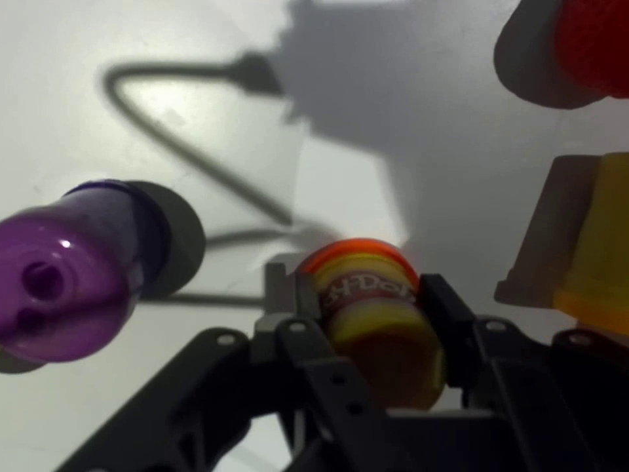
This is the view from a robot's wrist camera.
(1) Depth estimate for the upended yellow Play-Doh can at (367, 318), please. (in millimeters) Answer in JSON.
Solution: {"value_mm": 135}
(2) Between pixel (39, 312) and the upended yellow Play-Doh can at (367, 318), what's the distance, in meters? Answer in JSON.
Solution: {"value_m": 0.090}
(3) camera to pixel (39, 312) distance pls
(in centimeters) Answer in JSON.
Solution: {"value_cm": 12.7}
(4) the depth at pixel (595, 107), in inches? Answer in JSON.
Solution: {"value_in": 7.0}
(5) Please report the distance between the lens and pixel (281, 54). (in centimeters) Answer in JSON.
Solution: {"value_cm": 16.6}
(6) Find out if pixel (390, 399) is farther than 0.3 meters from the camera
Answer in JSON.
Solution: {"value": false}
